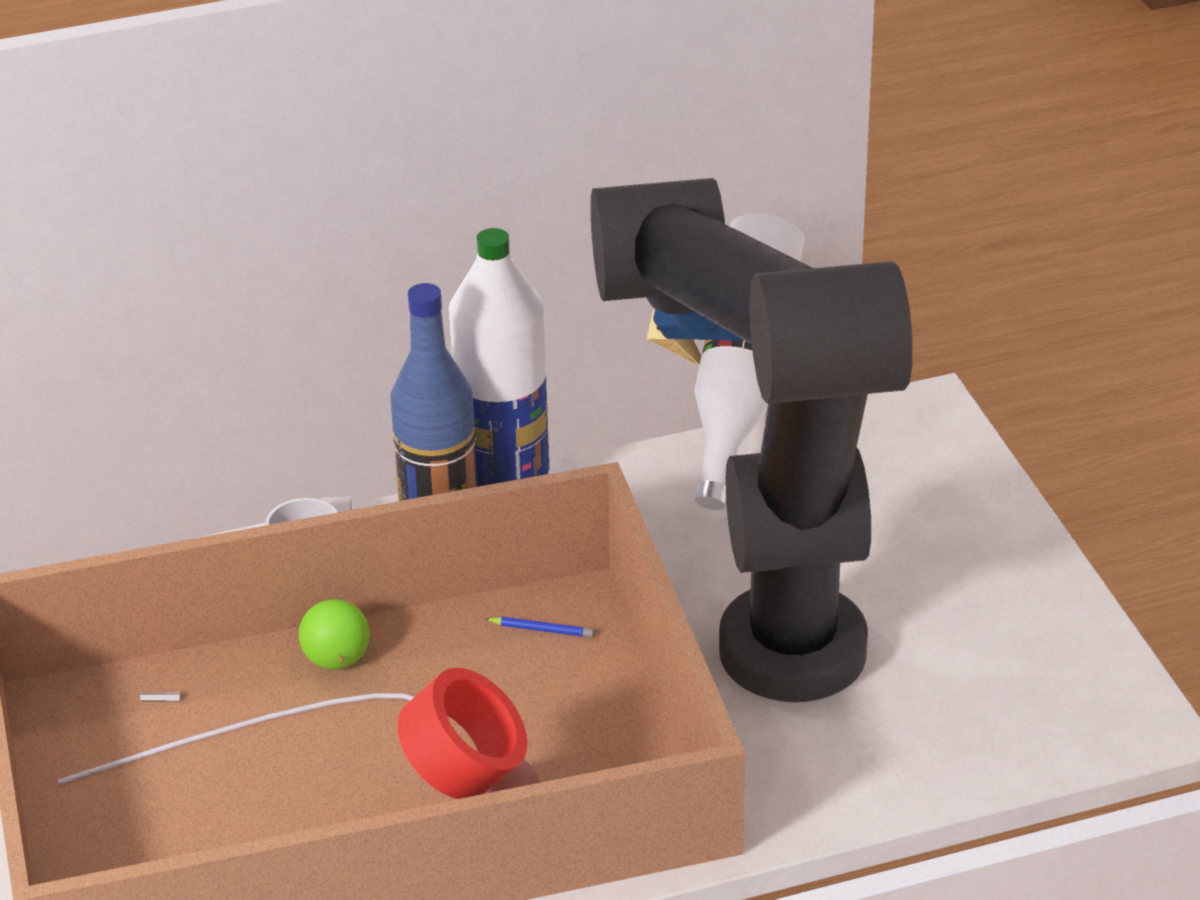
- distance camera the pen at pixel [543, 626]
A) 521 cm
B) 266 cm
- B) 266 cm
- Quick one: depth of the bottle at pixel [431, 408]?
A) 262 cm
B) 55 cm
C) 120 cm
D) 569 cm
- A) 262 cm
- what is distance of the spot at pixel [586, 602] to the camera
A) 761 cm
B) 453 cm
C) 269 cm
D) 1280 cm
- C) 269 cm
